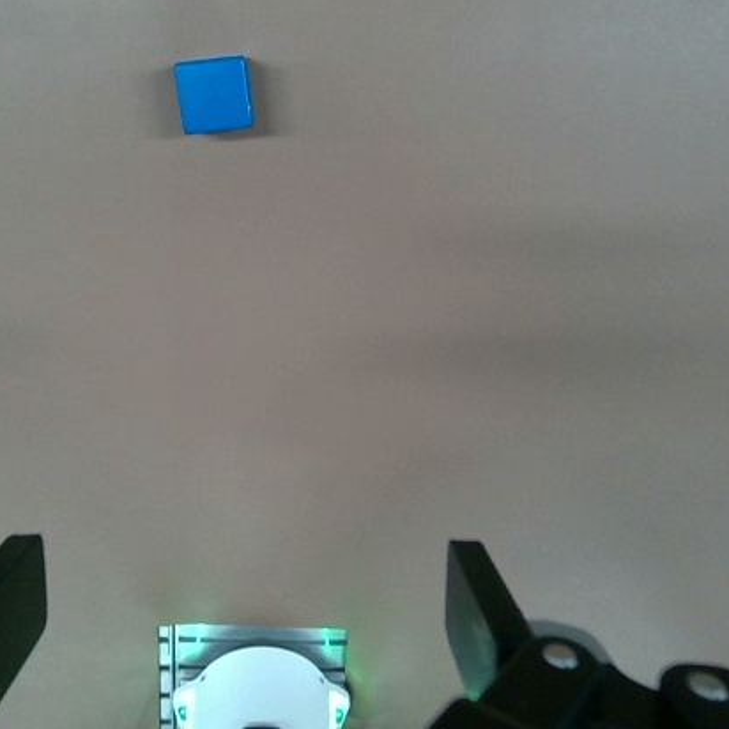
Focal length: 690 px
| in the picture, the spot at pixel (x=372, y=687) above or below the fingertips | below |
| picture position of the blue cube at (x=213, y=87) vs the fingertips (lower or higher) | higher |
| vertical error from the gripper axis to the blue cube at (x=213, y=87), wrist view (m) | up by 0.176 |
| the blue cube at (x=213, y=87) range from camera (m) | 0.482 |
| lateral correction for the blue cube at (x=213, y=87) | left |
